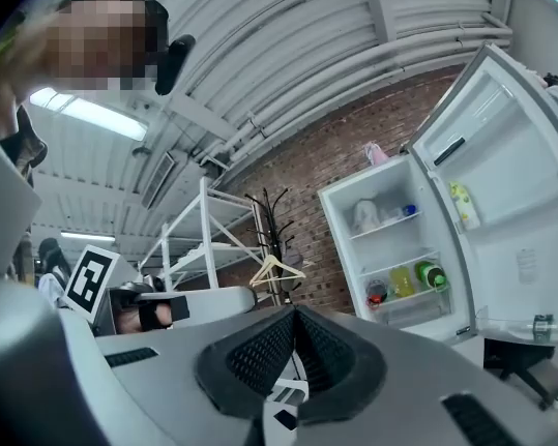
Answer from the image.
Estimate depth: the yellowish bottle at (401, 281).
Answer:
Around 61.3 centimeters
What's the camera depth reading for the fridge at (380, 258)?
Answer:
Around 88.6 centimeters
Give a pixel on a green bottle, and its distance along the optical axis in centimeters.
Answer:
(432, 275), 49.6 centimeters
